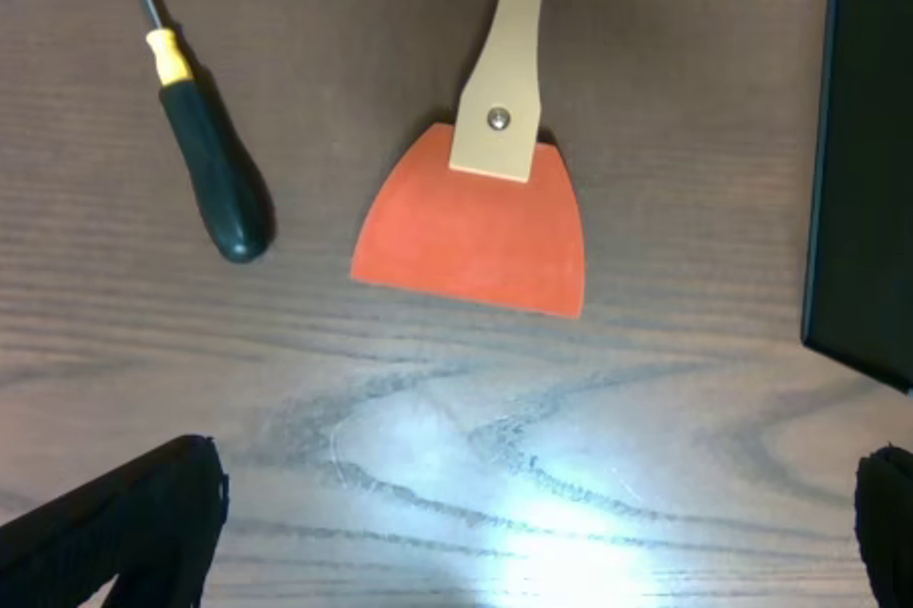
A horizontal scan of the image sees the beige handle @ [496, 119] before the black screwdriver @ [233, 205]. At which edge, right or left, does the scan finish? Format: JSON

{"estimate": "left"}

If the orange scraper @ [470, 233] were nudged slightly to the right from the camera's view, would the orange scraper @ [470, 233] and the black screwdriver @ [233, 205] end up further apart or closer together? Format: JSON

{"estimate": "further apart"}

